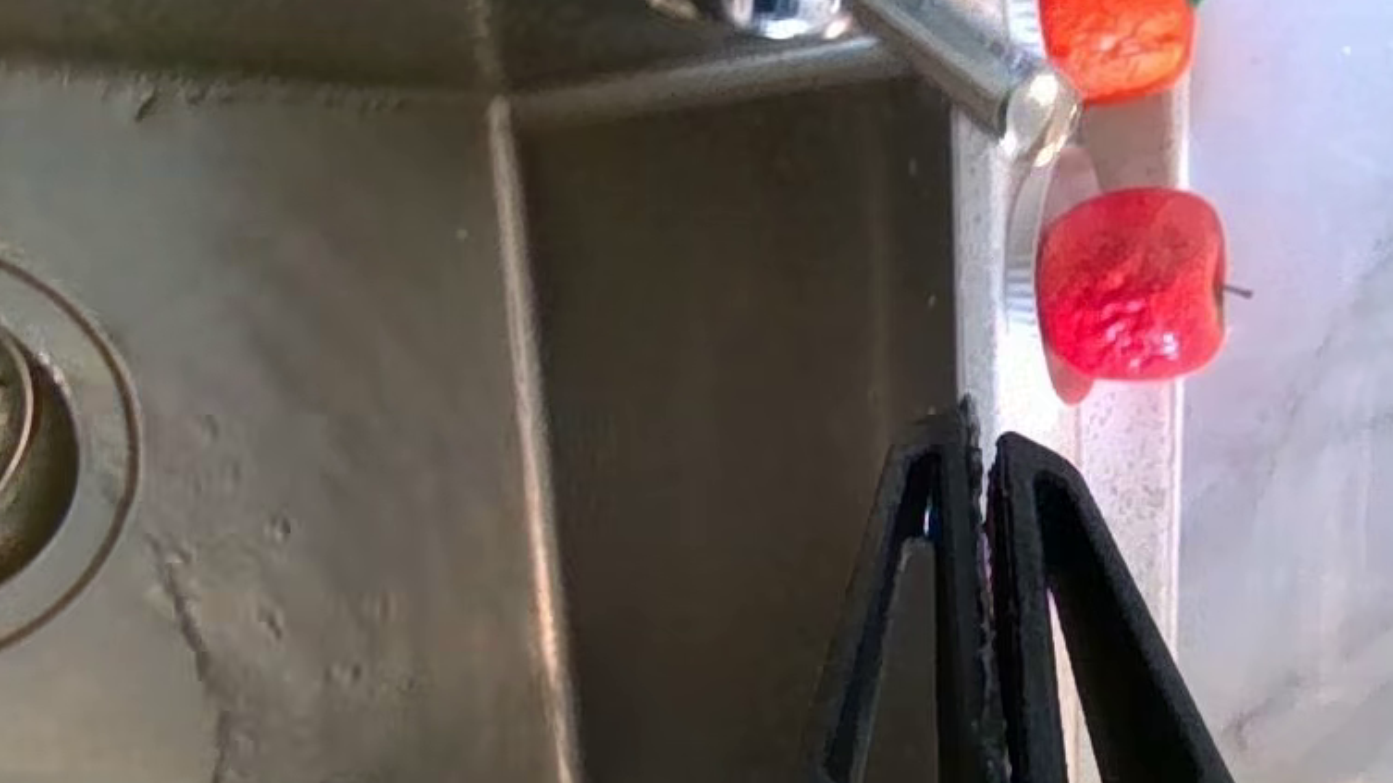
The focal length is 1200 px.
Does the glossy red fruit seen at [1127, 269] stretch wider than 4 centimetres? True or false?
true
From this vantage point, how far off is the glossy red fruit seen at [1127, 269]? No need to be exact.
roughly 47 centimetres
